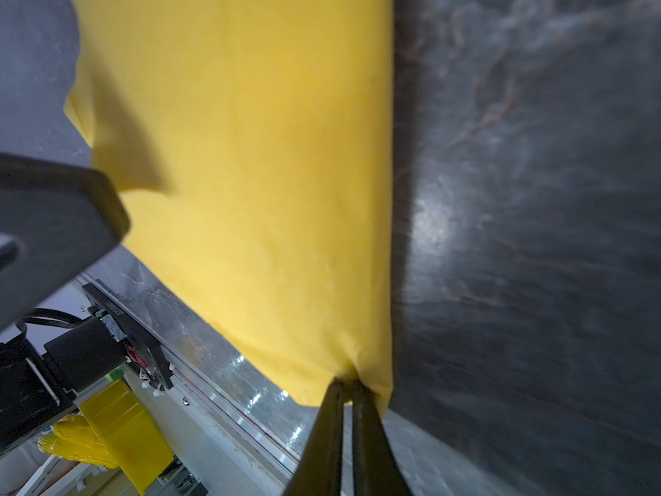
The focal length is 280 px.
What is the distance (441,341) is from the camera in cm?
7.1

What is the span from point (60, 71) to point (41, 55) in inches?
0.85

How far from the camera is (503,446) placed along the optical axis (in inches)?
2.87

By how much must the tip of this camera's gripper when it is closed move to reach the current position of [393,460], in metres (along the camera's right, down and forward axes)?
(0.009, -0.003, -0.033)

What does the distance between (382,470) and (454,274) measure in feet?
0.138

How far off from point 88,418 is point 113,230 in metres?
0.791

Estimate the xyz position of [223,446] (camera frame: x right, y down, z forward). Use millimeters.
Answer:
(-110, 192, 302)

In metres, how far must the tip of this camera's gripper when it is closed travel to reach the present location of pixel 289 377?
0.033

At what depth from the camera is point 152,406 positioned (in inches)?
22.15

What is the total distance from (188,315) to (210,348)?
0.082 ft

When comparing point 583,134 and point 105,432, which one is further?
point 105,432

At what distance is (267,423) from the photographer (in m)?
0.186

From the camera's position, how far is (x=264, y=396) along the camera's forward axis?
6.60 inches

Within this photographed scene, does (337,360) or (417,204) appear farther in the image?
(337,360)

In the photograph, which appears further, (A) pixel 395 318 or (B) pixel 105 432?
(B) pixel 105 432

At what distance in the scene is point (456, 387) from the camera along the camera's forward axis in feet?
0.242

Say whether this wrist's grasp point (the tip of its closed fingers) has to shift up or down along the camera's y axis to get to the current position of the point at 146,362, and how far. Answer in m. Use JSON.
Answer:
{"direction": "down", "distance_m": 0.072}

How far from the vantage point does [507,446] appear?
72 millimetres

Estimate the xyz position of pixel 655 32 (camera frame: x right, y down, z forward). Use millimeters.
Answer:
(39, -24, 30)

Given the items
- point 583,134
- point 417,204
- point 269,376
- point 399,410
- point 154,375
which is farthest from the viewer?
point 154,375

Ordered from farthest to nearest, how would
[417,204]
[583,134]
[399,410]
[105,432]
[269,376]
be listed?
[105,432], [269,376], [399,410], [417,204], [583,134]

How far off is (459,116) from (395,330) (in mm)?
54

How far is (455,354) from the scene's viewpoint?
7.0 cm

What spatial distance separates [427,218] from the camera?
0.191ft

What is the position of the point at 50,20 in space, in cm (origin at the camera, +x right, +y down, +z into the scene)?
(-12.2, -9.3, 12.7)

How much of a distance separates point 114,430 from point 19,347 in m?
0.470

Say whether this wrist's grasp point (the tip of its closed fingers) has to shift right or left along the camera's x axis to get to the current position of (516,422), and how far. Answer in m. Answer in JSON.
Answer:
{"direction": "right", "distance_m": 0.041}
